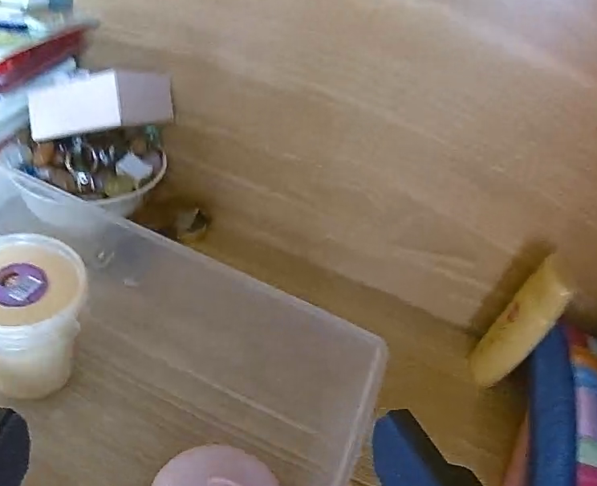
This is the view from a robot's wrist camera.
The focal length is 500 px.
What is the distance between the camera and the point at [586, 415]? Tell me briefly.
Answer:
The point at [586, 415] is at a depth of 24.8 cm.
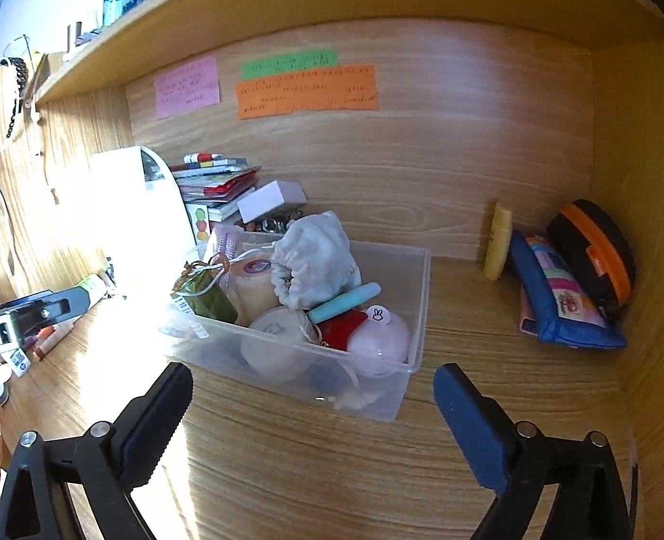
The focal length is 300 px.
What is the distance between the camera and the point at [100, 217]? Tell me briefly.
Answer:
The point at [100, 217] is at a depth of 39.0 cm.
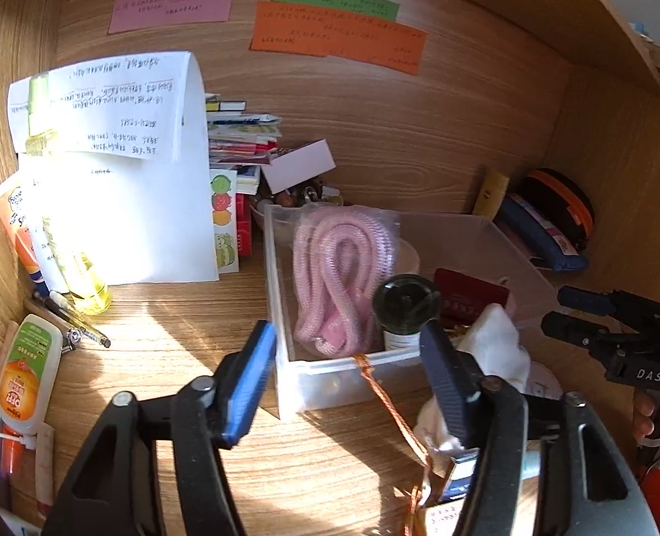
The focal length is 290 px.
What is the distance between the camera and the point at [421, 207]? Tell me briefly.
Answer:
The point at [421, 207] is at a depth of 44.9 cm.
